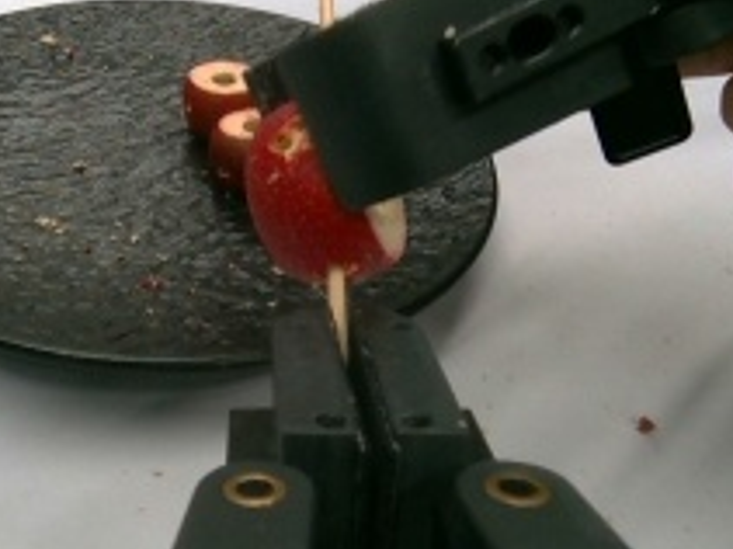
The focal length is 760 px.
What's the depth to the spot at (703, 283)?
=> 10.4 inches
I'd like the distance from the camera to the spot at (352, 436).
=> 3.1 inches
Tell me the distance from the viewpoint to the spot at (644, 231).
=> 11.1 inches
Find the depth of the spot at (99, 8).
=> 11.9 inches
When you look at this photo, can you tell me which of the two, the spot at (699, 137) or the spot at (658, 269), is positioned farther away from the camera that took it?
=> The spot at (699, 137)
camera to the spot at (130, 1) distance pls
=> 12.1 inches
